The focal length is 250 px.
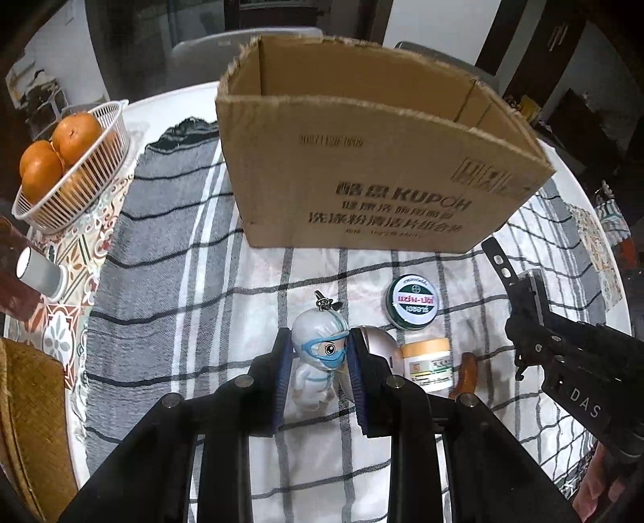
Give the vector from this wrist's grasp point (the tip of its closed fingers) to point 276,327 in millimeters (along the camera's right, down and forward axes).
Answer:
(-34, 9, 64)

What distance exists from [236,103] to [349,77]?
0.537 feet

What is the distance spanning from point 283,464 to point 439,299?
202 millimetres

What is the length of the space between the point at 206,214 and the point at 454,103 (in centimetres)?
29.7

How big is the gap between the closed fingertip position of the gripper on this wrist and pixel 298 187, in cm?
9.0

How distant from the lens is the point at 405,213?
17.0 cm

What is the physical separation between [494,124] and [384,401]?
0.257 m

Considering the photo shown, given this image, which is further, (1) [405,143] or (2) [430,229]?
(2) [430,229]

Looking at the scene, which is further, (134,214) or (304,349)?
(134,214)

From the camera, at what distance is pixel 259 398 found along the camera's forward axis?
71 millimetres

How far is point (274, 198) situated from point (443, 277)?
179mm

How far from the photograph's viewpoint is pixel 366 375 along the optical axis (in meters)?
0.081

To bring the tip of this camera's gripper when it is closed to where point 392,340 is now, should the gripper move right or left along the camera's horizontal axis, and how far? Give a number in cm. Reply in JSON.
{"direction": "right", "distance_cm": 5.6}

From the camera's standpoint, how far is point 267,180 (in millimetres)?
137

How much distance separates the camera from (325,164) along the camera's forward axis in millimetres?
127

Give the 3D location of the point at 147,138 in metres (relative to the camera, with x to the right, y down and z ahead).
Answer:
(-0.281, -0.222, 0.289)

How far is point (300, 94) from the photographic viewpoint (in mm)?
201

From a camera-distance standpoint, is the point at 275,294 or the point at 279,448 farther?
the point at 275,294

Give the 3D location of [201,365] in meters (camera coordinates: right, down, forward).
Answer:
(-0.094, 0.074, 0.172)

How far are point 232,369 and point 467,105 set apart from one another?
0.350m

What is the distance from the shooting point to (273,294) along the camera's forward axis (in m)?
0.205

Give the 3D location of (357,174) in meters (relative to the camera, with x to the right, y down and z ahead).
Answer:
(0.022, -0.057, 0.134)

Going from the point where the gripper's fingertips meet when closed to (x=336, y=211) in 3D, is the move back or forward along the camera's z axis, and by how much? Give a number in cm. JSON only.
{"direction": "forward", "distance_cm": 3.9}

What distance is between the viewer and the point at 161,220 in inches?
8.85

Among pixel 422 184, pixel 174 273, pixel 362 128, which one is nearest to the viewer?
pixel 362 128

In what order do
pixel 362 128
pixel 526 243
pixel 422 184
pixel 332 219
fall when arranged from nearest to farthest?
1. pixel 362 128
2. pixel 422 184
3. pixel 332 219
4. pixel 526 243

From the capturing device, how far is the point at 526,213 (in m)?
0.295
